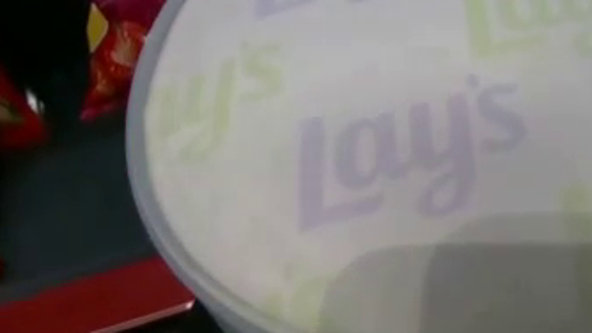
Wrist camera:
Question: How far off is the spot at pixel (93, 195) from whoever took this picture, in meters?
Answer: 0.432 meters

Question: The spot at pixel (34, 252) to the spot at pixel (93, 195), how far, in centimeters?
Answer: 5.3 centimeters

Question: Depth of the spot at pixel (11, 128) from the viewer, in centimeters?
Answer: 51.5 centimeters

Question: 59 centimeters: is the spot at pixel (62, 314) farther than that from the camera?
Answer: No

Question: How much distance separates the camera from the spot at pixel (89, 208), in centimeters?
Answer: 42.0 centimeters

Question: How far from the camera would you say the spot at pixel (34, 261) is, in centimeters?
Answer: 39.7 centimeters

